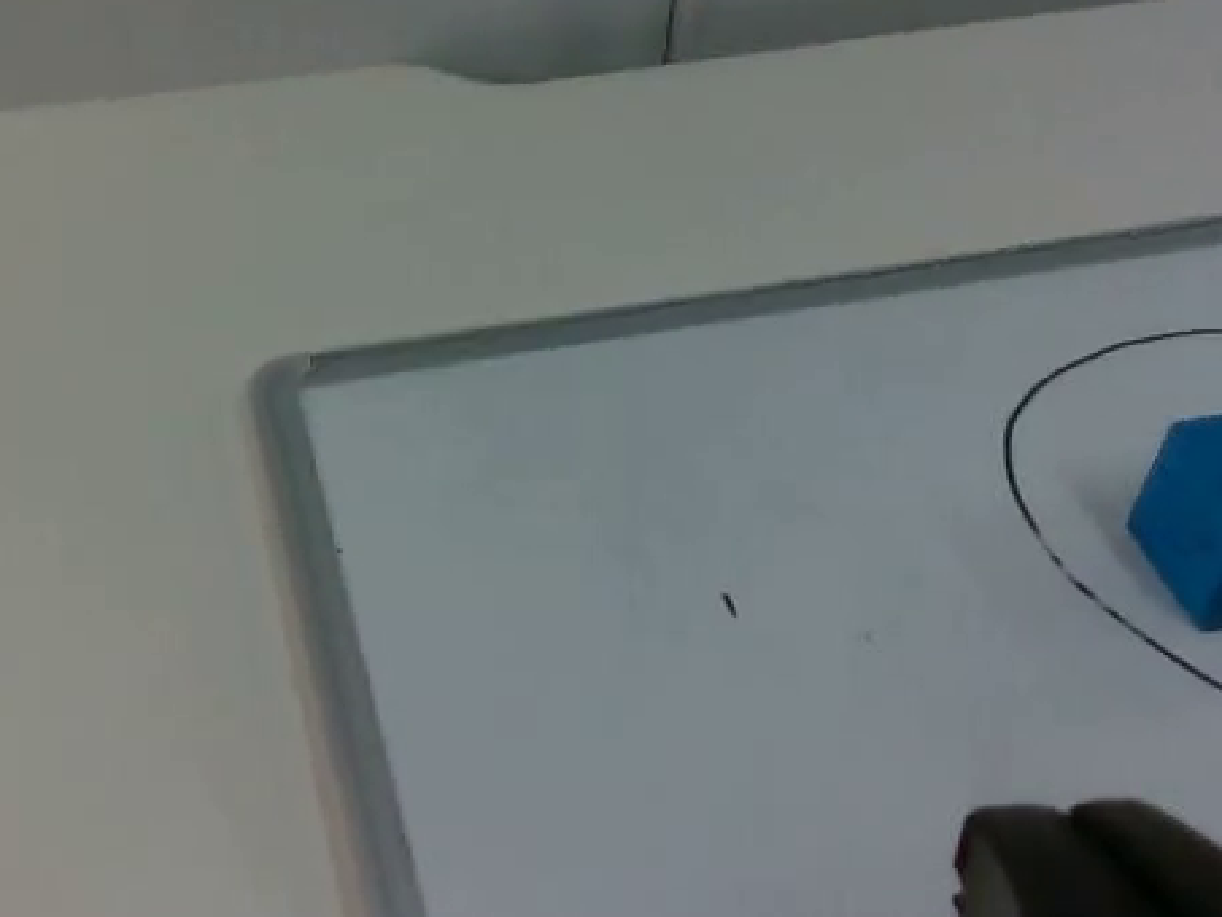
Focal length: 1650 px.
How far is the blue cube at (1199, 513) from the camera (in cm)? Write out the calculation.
Real size ≈ 6.7 cm
Edge pixels: (1199, 419), (1199, 627)
Size in pixels = 627 − 419 = 208 px
Distance = focal length × real size ÷ size in pixels = 1650 × 6.7 ÷ 208 = 53.1 cm
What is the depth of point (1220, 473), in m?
0.520
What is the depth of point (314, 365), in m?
0.624
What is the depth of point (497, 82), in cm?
81.8
